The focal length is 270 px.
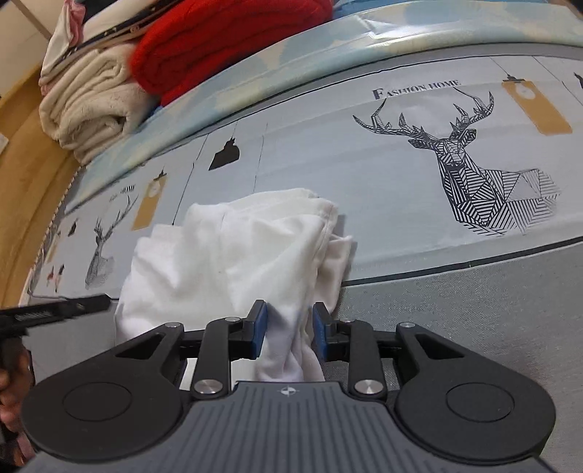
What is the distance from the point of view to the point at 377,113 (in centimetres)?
30.3

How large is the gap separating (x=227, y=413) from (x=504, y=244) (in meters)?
0.226

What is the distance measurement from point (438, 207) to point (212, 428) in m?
0.234

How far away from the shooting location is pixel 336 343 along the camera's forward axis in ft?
0.291

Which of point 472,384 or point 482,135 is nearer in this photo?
point 472,384

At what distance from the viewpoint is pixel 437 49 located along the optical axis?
32.1 cm

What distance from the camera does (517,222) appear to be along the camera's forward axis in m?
0.171

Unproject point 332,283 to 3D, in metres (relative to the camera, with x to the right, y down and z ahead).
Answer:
(0.033, 0.031, 0.212)

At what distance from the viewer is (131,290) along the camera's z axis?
0.270 metres

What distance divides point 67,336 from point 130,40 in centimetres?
89.3

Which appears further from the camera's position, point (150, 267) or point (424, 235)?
point (150, 267)

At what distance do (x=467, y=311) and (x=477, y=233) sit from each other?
6.7 centimetres

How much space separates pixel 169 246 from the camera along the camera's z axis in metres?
0.285

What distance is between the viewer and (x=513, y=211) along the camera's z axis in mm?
175

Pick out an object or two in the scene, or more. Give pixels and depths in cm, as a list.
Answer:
- cream blanket [87,106]: 65.7 cm
- bed sheet [383,189]: 24.8 cm
- red blanket [218,39]: 54.7 cm

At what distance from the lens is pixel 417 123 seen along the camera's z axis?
267mm

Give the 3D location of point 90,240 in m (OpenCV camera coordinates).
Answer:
(-0.478, -0.008, 0.527)

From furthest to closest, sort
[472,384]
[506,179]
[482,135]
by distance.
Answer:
[482,135], [506,179], [472,384]
